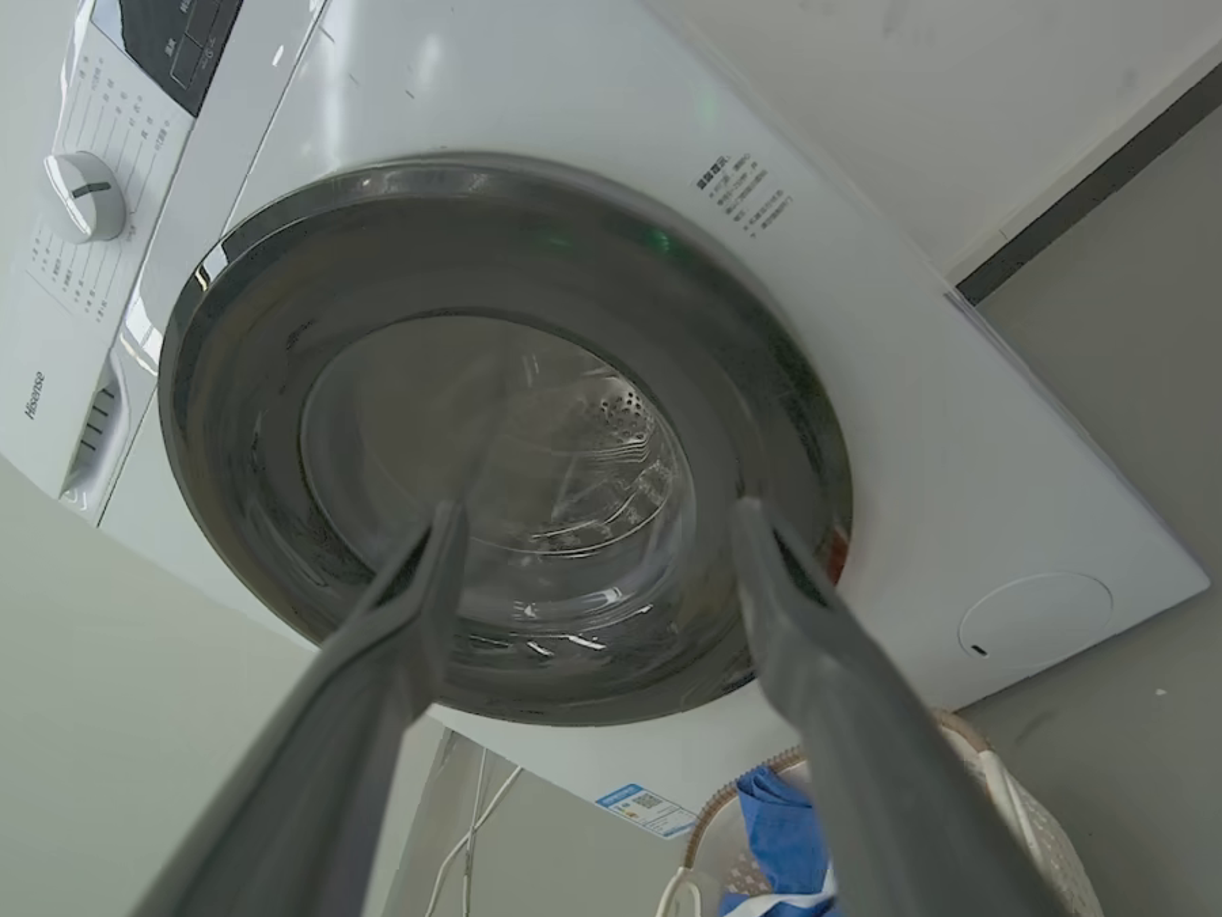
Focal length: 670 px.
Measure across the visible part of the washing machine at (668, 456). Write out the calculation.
Real span ~ 81.7 cm
Opposite edges: (64, 65), (1015, 681)
Span in pixels = sqrt((1015 - 64)**2 + (681 - 65)**2) = 1133 px
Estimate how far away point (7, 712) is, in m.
1.001
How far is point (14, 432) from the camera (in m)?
0.564
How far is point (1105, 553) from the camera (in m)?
0.481
